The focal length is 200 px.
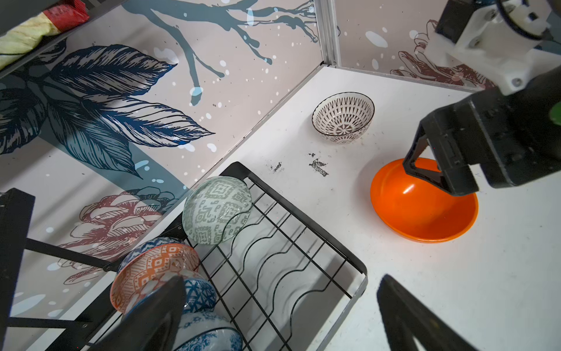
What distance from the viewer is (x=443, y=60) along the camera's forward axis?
180 millimetres

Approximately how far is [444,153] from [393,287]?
12.8cm

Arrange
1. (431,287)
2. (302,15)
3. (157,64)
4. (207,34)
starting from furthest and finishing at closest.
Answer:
(302,15) → (207,34) → (157,64) → (431,287)

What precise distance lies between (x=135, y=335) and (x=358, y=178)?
1.143 feet

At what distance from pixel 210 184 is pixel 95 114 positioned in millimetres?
243

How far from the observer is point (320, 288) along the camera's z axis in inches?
10.90

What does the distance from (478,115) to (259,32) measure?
482 mm

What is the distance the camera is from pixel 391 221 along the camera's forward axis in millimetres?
275

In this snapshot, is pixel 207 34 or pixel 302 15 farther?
pixel 302 15

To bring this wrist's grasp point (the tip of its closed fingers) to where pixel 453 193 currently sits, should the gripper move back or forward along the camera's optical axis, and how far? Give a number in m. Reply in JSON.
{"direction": "forward", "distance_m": 0.068}

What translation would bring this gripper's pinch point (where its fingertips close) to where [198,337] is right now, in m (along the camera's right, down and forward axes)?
(-0.080, 0.104, 0.103)

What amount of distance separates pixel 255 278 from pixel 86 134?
0.389 meters

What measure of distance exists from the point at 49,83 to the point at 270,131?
1.304ft

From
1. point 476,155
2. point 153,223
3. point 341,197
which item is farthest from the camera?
point 153,223

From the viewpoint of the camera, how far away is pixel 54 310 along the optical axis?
436 millimetres

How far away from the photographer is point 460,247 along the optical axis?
0.829ft

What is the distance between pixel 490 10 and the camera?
0.491ft

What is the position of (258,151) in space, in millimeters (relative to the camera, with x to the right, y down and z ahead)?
(-53, -46, 488)

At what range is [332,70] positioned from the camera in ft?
1.867

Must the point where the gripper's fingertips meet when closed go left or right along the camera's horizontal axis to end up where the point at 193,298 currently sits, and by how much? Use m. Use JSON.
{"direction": "left", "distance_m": 0.111}

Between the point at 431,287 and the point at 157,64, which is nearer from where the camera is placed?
the point at 431,287

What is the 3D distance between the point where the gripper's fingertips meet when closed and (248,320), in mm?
235

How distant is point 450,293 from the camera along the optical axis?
232mm

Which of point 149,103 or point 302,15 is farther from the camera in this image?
point 302,15

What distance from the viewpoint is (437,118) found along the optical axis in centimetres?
15.9

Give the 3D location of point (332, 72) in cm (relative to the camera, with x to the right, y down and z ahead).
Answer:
(15.3, -26.6, 56.7)

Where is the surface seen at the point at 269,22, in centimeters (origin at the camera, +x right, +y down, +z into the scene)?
(-2.5, -34.5, 48.9)
